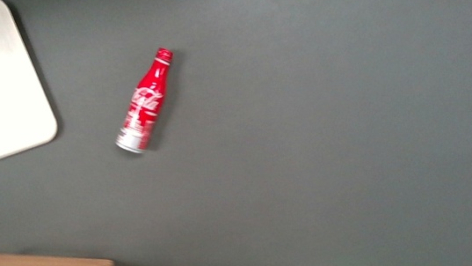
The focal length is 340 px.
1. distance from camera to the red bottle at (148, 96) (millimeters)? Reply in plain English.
In this image, the depth of the red bottle at (148, 96) is roughly 579 millimeters.
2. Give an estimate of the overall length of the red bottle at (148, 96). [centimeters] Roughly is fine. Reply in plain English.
The span of the red bottle at (148, 96) along its longest direction is 18 centimeters.
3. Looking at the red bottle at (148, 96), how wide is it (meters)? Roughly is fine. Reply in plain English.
Measured across, the red bottle at (148, 96) comes to 0.05 meters.
